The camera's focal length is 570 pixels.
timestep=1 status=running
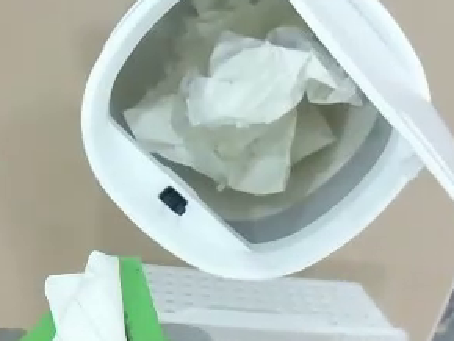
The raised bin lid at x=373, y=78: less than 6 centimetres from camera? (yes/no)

No.

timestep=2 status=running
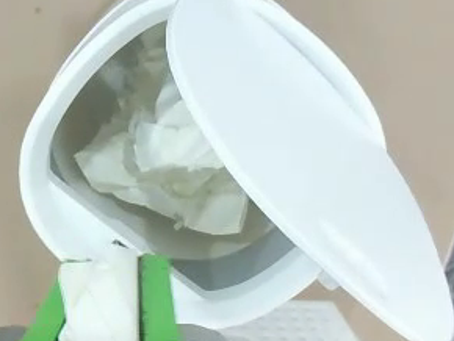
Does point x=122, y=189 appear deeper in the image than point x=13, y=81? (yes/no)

No.

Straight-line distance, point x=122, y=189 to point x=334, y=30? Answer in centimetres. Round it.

16 centimetres.

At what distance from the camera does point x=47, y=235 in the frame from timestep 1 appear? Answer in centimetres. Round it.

38 centimetres.

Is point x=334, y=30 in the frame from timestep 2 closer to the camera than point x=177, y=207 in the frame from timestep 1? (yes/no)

No.

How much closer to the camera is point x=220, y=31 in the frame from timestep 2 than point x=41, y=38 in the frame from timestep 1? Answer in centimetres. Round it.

19 centimetres.

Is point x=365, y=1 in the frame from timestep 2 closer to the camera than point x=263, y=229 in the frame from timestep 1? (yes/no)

No.

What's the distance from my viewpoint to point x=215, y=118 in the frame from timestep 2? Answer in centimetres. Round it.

11 centimetres.

